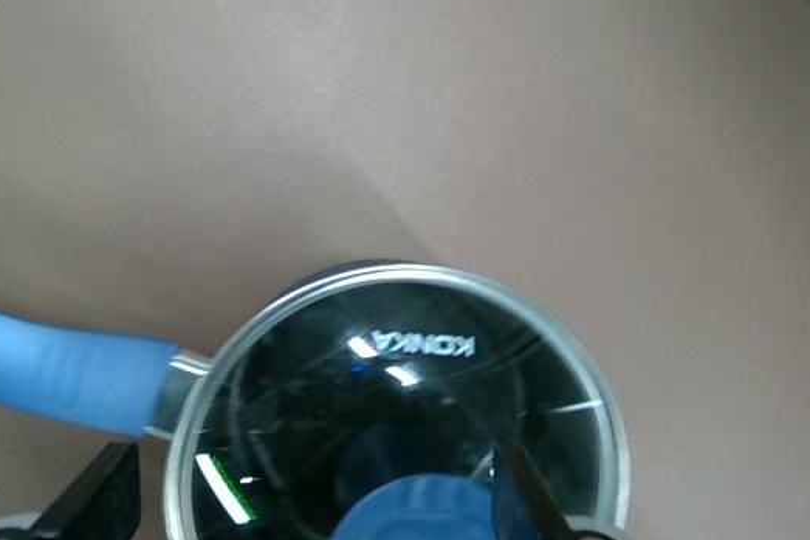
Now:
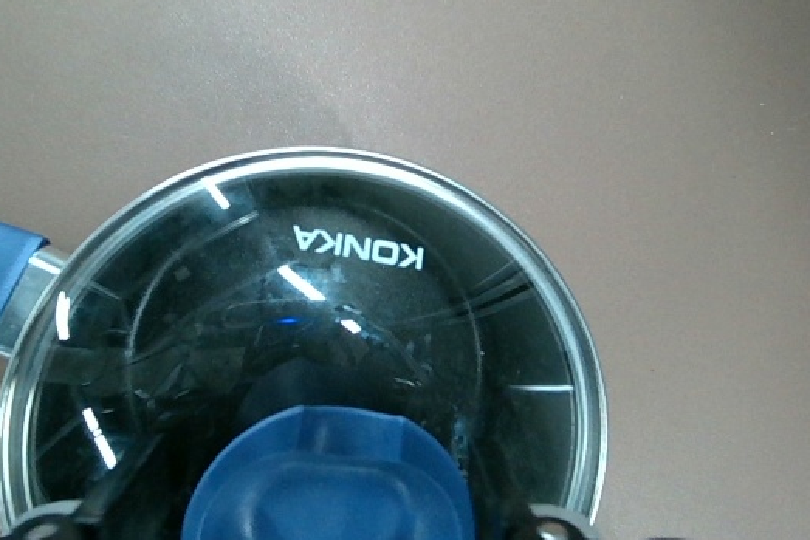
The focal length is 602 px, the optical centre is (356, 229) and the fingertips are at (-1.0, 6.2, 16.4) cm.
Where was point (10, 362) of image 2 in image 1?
[172, 443]
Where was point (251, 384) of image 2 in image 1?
[347, 443]
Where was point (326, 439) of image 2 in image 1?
[417, 500]
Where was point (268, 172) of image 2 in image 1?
[348, 283]
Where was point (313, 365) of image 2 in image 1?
[391, 426]
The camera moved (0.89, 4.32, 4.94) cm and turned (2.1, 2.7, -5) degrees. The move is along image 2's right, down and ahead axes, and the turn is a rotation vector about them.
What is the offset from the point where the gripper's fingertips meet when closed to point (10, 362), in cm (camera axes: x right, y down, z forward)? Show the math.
Match in image 1: (172, 443)
Lens distortion: small
With the camera's turn undone = (172, 443) rotated by (-2.1, -2.7, 5) degrees = (118, 453)
Parallax in x = 118 - 10 = 108 px
Pixels from centre = 118 - 356 = -238 px
Depth = (focal length * move right - pixels from centre * move ahead) / parallax = (602 * 0.89 - (-238) * 4.94) / 108 = (535.78 - (-1175.72)) / 108 = 1711.5 / 108 = 15.8 cm
Right of the camera = (x - centre x) * depth / focal length = (10 - 356) * 15.8 / 602 = -9.1 cm
Down from the camera = (y - centre y) * depth / focal length = (362 - 229) * 15.8 / 602 = 3.5 cm
Offset = (right, down, depth) - fingertips = (-9.1, 3.5, 15.8) - (-1.0, 6.2, 16.4) = (-8.1, -2.7, -0.6) cm
If I closed now, would that point be between the fingertips? no
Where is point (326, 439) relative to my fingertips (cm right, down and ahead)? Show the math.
Match in image 1: (417, 500)
Lens distortion: small
With the camera's turn undone = (417, 500) rotated by (-2.1, -2.7, 5) degrees = (364, 529)
Parallax in y = 529 - 439 = 90 px
Pixels from centre = 529 - 229 = 300 px
Depth = (focal length * move down - pixels from centre * move ahead) / parallax = (602 * 4.32 - 300 * 4.94) / 90 = (2600.64 - 1482) / 90 = 1118.64 / 90 = 12.4 cm
Right of the camera = (x - centre x) * depth / focal length = (326 - 356) * 12.4 / 602 = -0.6 cm
Down from the camera = (y - centre y) * depth / focal length = (439 - 229) * 12.4 / 602 = 4.3 cm
Offset = (right, down, depth) - fingertips = (-0.6, 4.3, 12.4) - (-1.0, 6.2, 16.4) = (0.4, -1.9, -4.0) cm
If I closed now, would that point be between the fingertips? no
